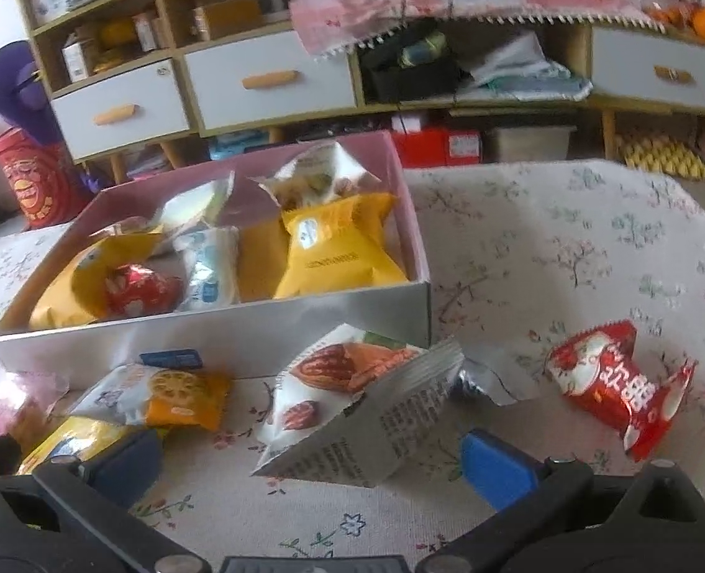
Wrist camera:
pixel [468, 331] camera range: 23cm.
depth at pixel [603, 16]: 80cm.
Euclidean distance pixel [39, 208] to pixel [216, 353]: 136cm.
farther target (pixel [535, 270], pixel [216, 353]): Pixel [535, 270].
